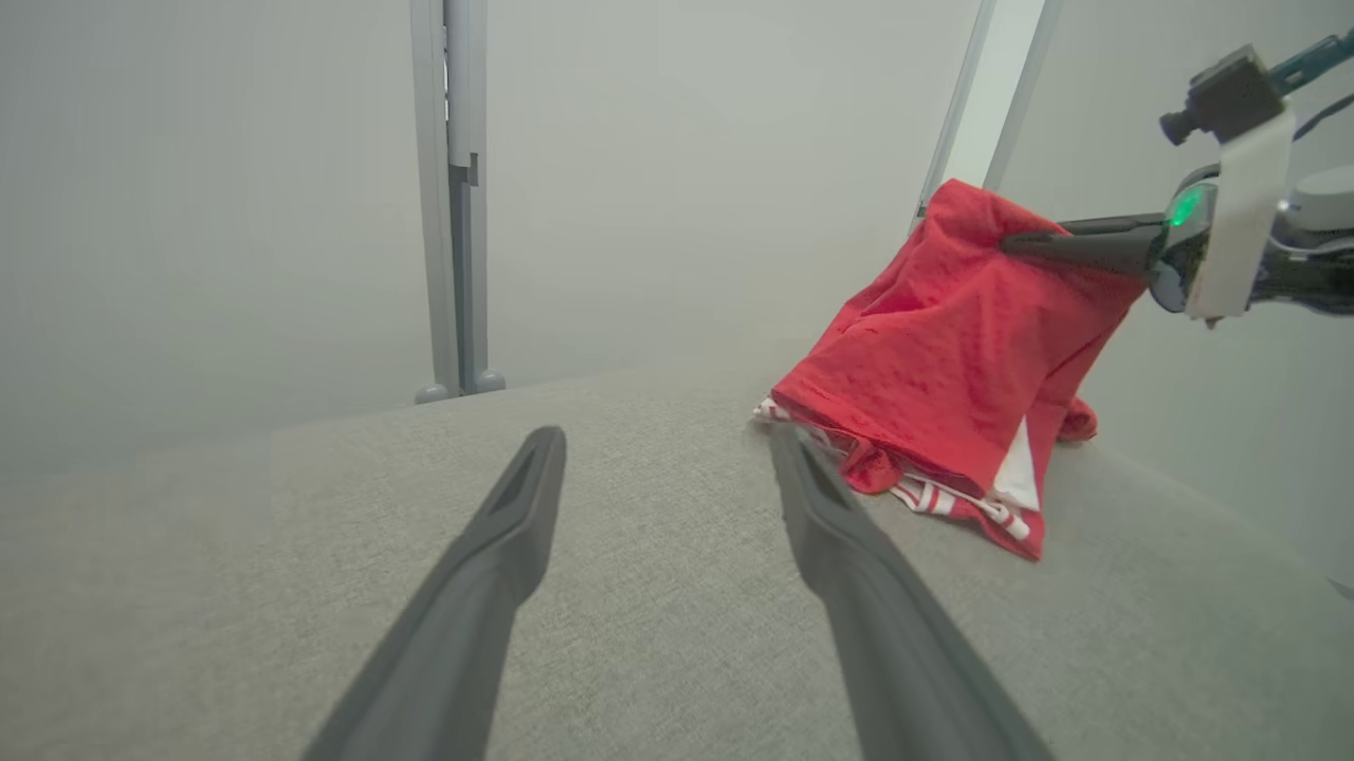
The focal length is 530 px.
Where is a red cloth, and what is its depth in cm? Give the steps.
Location: (956, 350)
Opposite edges: (874, 282), (1058, 435)
Size in pixels = √((1058 - 874)² + (435 - 282)²) = 239 px
Real size ≈ 15.4 cm
Depth = focal length × real size / size in pixels = 530 × 15.4 / 239 = 34.2 cm
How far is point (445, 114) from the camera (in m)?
0.527
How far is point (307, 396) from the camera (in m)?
0.542
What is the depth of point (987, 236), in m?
0.347
